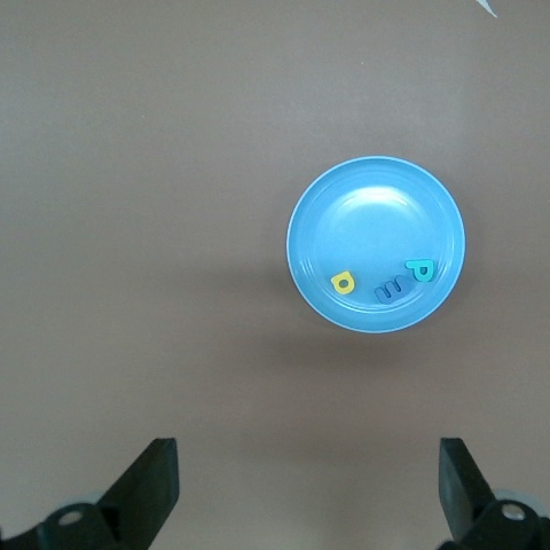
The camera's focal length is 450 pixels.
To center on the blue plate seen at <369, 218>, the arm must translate right.
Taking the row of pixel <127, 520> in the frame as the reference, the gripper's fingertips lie above it.
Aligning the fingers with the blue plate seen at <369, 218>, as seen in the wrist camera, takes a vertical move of 102 mm up.
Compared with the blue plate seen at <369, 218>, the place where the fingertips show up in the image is lower.
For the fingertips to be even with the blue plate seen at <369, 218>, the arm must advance 351 mm.
